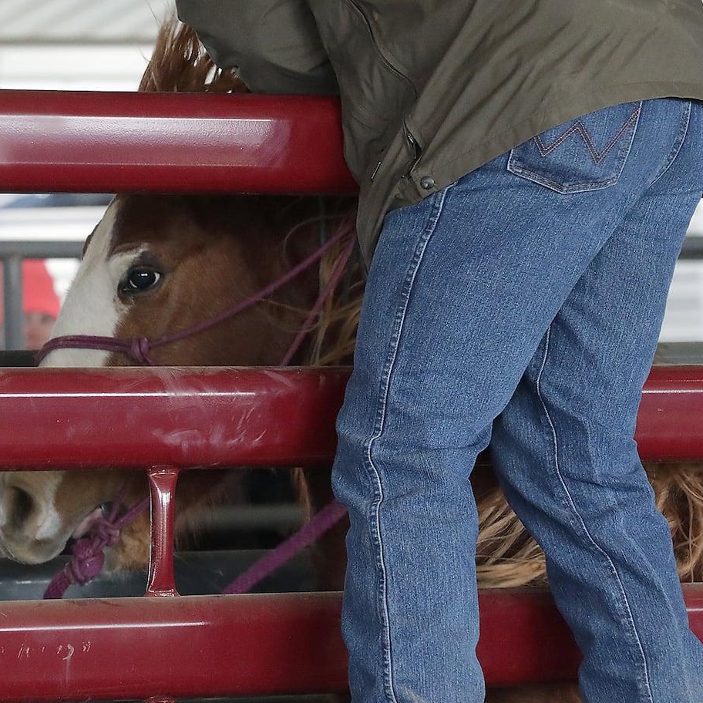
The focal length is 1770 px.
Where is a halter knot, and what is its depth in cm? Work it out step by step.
Pixel: (93, 547)
Edges: (50, 599), (144, 498)
Span in the image = sqrt((144 - 50)^2 + (599 - 498)^2) = 138 px
Real span ≈ 17.7 cm
Distance from the camera = focal length * real span / span in the image = 1770 * 17.7 / 138 = 227.0 cm
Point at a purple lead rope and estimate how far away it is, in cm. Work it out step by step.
Pixel: (287, 549)
Edges: (222, 593), (342, 506)
Span in the image = sqrt((342 - 222)^2 + (593 - 506)^2) = 148 px
Real span ≈ 17.5 cm
Distance from the camera = focal length * real span / span in the image = 1770 * 17.5 / 148 = 209.3 cm
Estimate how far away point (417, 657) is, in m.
1.763
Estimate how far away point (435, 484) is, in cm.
179.1
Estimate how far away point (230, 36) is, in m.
2.043
